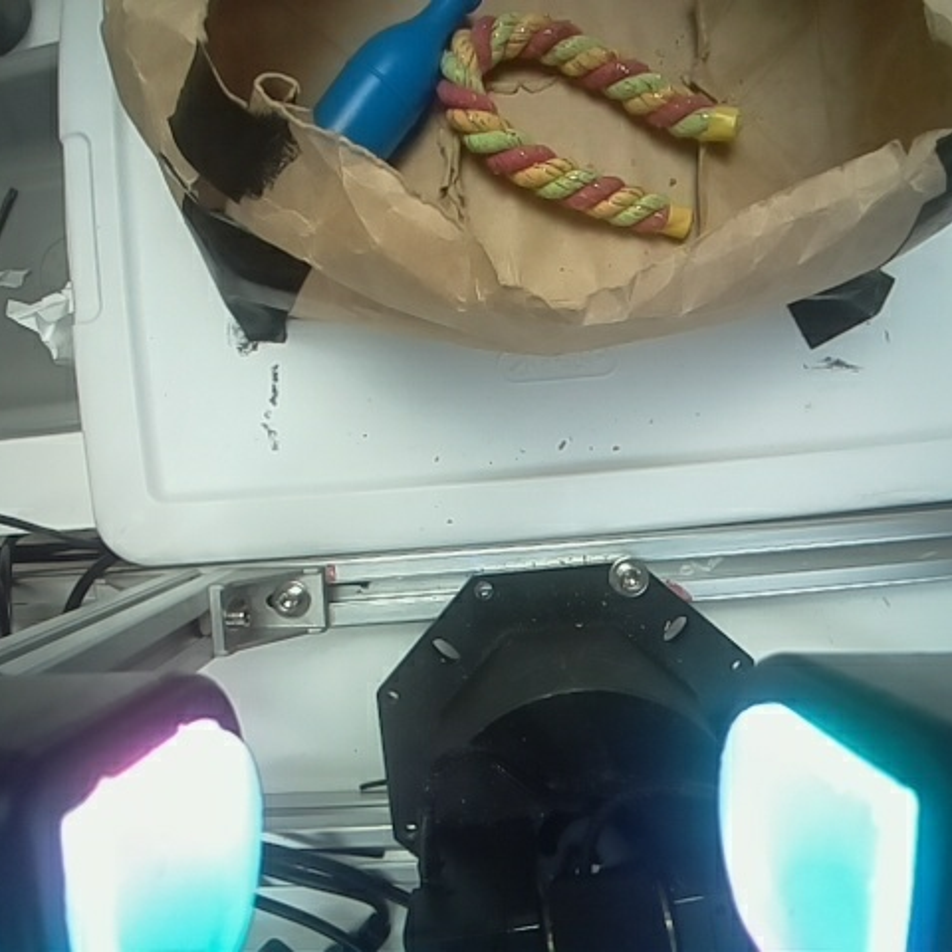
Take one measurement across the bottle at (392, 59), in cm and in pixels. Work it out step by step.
Physical size: about 3.3 cm
Endpoints: (364, 44), (437, 84)
Apparent size = sqrt((437 - 364)^2 + (84 - 44)^2) = 83 px
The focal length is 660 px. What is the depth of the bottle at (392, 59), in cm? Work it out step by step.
Depth = focal length * physical size / apparent size = 660 * 3.3 / 83 = 26.2 cm
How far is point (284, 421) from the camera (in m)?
0.282
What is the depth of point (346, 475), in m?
0.280
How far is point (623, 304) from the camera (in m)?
0.160
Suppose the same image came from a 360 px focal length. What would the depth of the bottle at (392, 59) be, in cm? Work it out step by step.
Depth = focal length * physical size / apparent size = 360 * 3.3 / 83 = 14.3 cm
